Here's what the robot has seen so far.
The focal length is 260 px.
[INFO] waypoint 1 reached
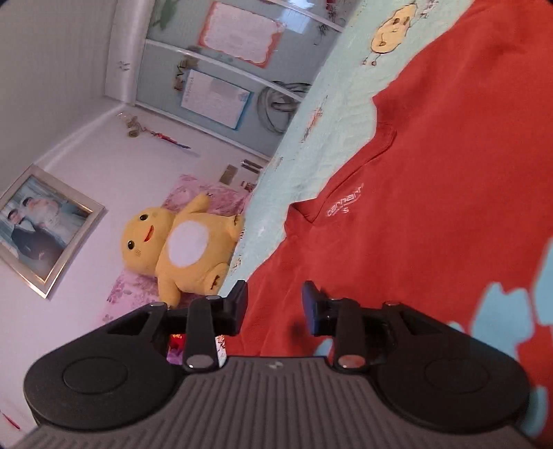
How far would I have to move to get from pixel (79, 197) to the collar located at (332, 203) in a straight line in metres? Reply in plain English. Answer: That's roughly 1.84 metres.
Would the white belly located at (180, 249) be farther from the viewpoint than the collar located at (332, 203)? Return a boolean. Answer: true
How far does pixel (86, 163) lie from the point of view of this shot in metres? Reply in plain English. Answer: Approximately 1.56 metres.
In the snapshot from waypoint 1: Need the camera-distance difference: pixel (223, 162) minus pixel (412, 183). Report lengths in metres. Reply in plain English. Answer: by 2.06 metres
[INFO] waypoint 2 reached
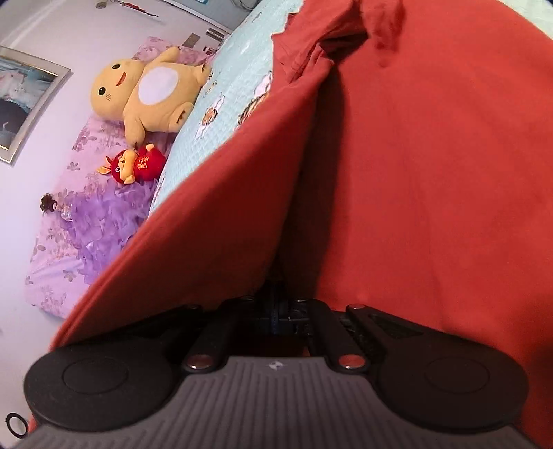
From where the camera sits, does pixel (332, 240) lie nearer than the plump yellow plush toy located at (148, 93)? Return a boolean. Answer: true
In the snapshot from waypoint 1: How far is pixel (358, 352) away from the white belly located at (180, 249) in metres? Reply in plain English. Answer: That's roughly 1.11 metres.
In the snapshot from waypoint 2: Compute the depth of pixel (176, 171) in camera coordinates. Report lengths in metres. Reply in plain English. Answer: Approximately 0.66 metres.
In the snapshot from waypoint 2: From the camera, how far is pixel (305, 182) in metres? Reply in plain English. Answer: Maybe 0.18 metres.
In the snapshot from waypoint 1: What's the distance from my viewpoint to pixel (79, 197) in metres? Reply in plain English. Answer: Estimated at 1.38 metres.
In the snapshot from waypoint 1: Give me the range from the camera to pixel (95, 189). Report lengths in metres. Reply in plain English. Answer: The depth is 1.49 metres.
